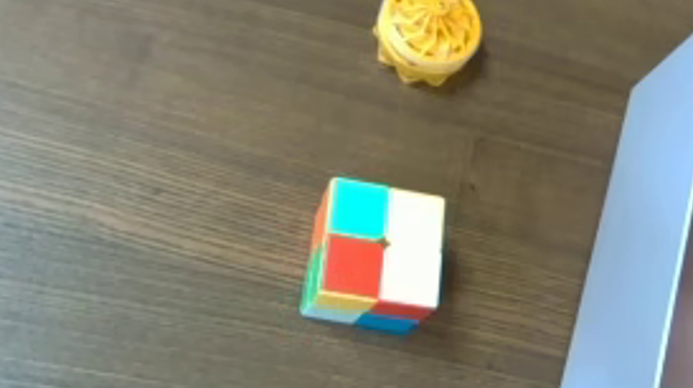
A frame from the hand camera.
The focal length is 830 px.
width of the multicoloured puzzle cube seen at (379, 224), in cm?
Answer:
5.3 cm
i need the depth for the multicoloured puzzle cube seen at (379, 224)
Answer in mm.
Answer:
338 mm
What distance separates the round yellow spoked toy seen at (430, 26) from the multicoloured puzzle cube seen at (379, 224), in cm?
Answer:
12.1 cm
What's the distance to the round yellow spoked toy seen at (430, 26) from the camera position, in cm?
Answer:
40.6 cm
